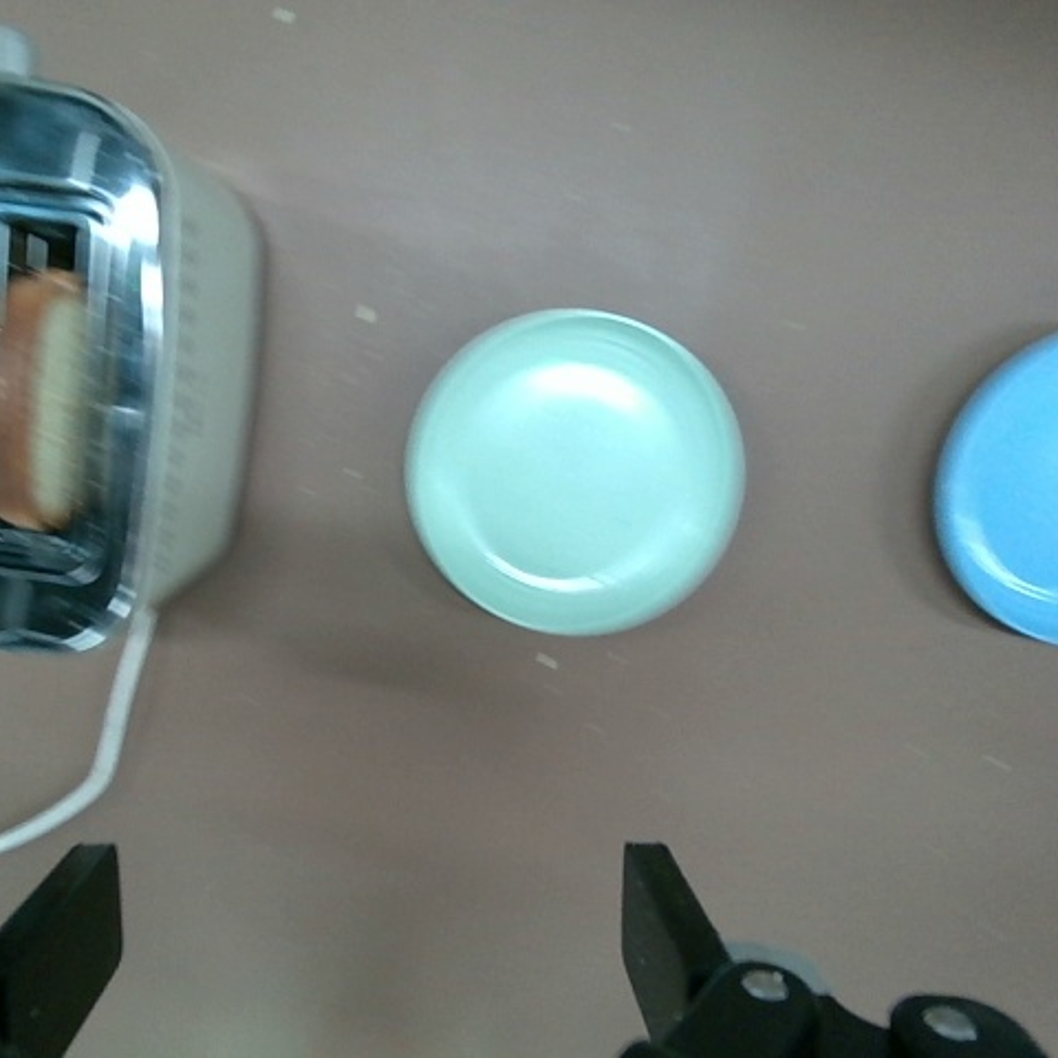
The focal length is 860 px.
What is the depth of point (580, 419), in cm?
53.2
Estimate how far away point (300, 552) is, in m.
0.563
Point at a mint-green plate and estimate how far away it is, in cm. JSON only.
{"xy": [576, 457], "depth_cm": 53.7}
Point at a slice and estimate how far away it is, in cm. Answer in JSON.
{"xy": [36, 384], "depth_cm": 32.8}
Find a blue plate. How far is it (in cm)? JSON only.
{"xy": [1030, 486], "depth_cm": 52.8}
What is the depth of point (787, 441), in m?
0.538
